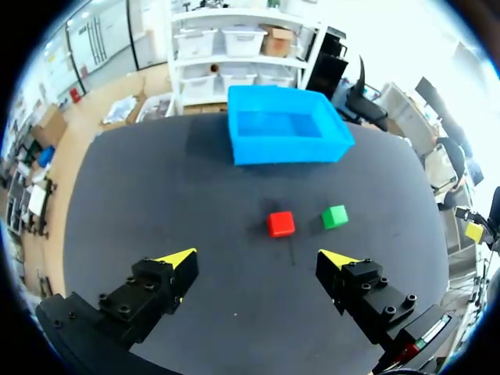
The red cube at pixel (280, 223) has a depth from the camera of 22.4 centimeters.
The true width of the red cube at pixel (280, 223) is 3.7 centimeters.
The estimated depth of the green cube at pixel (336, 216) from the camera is 24.1 centimeters.
